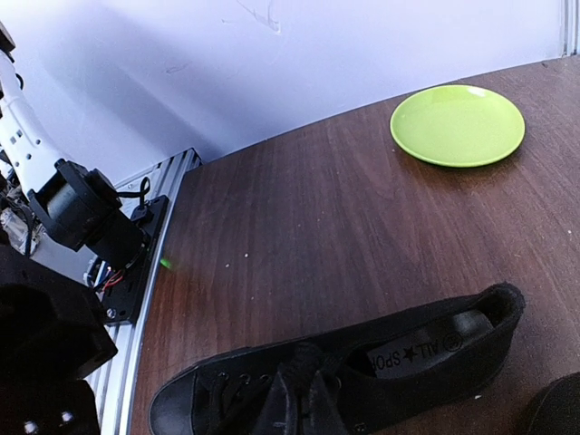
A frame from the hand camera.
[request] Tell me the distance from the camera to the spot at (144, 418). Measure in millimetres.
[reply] 216 mm
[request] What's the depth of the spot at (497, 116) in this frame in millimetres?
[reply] 277 mm
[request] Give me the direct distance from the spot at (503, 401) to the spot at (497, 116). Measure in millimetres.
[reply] 282 mm
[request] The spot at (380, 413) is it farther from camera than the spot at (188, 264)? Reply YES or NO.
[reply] NO
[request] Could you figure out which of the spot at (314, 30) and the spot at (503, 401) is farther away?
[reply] The spot at (314, 30)
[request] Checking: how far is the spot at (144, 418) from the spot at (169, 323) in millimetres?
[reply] 100 mm
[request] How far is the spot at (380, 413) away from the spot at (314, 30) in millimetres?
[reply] 435 mm
